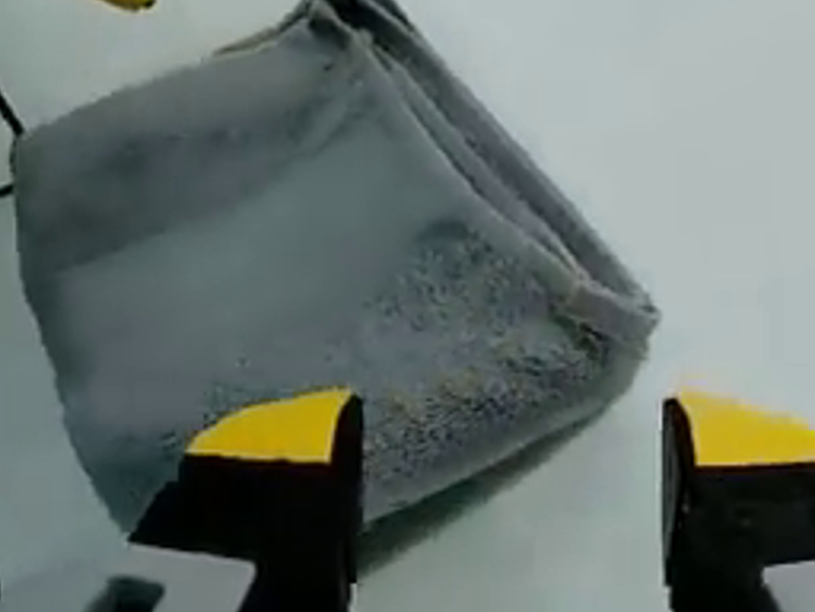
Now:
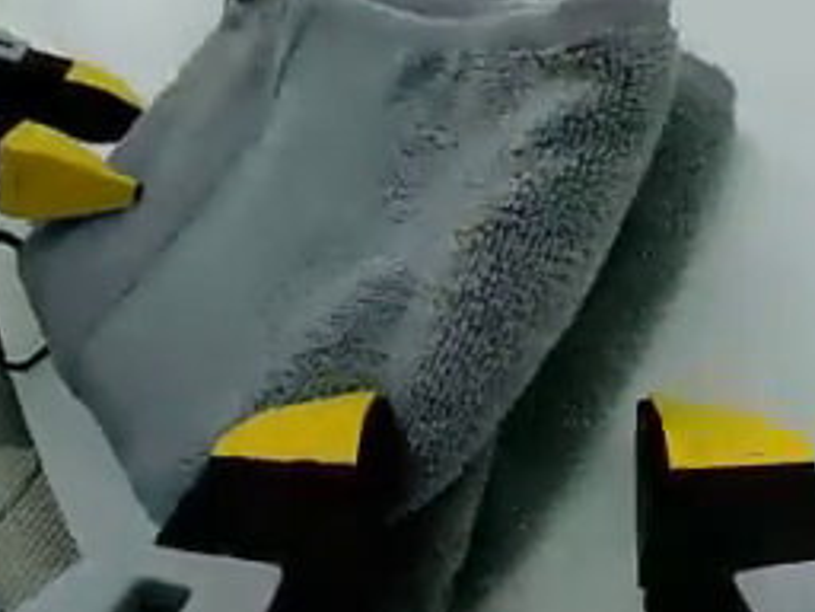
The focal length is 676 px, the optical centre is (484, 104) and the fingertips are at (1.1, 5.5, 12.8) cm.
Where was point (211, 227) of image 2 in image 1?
[211, 240]
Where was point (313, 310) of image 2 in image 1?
[285, 373]
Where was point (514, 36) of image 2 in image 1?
[537, 270]
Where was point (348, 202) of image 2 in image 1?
[345, 297]
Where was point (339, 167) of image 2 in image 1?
[346, 263]
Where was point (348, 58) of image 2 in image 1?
[389, 173]
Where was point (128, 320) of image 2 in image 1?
[106, 277]
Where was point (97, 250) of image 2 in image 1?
[94, 193]
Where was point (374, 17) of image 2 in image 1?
[424, 152]
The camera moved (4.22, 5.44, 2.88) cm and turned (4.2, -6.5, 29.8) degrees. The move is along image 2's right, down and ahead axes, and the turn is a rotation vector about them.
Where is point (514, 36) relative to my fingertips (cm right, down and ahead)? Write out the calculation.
In image 1: (537, 270)
Lens distortion: small
With the camera's turn undone = (537, 270) rotated by (-4.2, 6.5, -29.8) degrees = (706, 255)
Shift in y = 255 - 36 = 219 px
Pixels from centre = 255 - 104 = 151 px
Depth = (focal length * move down - pixels from centre * move ahead) / shift = (676 * 5.44 - 151 * 2.88) / 219 = (3677.44 - 434.88) / 219 = 3242.56 / 219 = 14.8 cm
Right of the camera = (x - centre x) * depth / focal length = (514 - 484) * 14.8 / 676 = 0.7 cm
Down from the camera = (y - centre y) * depth / focal length = (36 - 104) * 14.8 / 676 = -1.5 cm
Offset = (right, down, depth) - fingertips = (0.7, -1.5, 14.8) - (1.1, 5.5, 12.8) = (-0.4, -7.0, 2.0) cm
Is that point where the fingertips would close? no
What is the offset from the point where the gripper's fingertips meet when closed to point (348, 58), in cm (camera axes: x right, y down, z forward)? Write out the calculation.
In image 1: (389, 173)
Lens distortion: small
With the camera's turn undone = (389, 173) rotated by (-4.2, 6.5, -29.8) degrees = (522, 240)
Shift in y = 240 - 58 = 182 px
Pixels from centre = 240 - 104 = 136 px
Depth = (focal length * move down - pixels from centre * move ahead) / shift = (676 * 5.44 - 136 * 2.88) / 182 = (3677.44 - 391.68) / 182 = 3285.76 / 182 = 18.1 cm
Right of the camera = (x - centre x) * depth / focal length = (348 - 484) * 18.1 / 676 = -3.6 cm
Down from the camera = (y - centre y) * depth / focal length = (58 - 104) * 18.1 / 676 = -1.2 cm
Offset = (right, down, depth) - fingertips = (-3.6, -1.2, 18.1) - (1.1, 5.5, 12.8) = (-4.7, -6.7, 5.3) cm
Is that point where the fingertips would close? no
